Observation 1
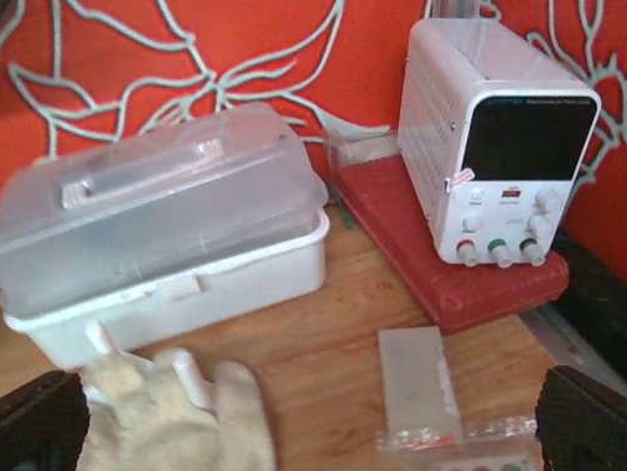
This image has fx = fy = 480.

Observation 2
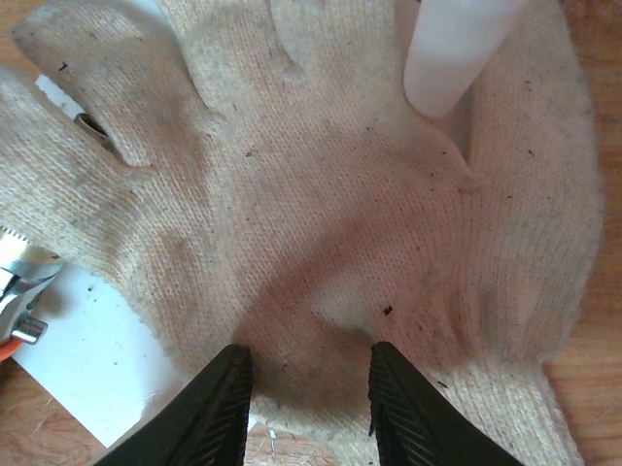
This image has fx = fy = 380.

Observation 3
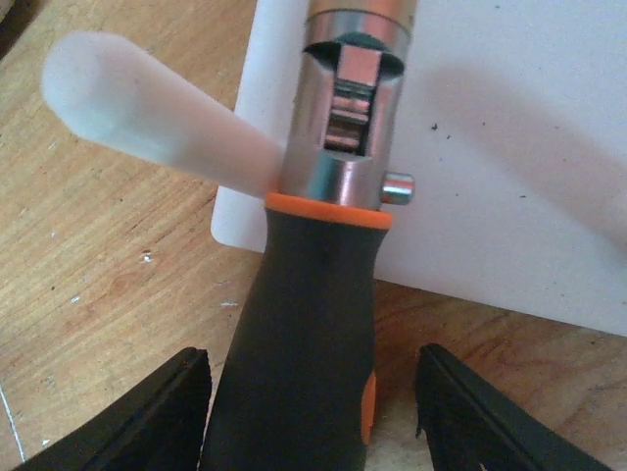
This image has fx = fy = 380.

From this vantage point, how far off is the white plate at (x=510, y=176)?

approx. 0.080 m

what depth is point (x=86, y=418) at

approx. 0.137 m

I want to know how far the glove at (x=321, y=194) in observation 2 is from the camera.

approx. 0.094 m

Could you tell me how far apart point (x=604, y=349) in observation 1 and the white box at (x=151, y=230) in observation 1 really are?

approx. 0.363 m

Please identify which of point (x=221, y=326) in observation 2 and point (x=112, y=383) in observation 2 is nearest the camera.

point (x=221, y=326) in observation 2

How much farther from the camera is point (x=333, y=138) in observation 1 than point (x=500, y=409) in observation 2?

0.457 m

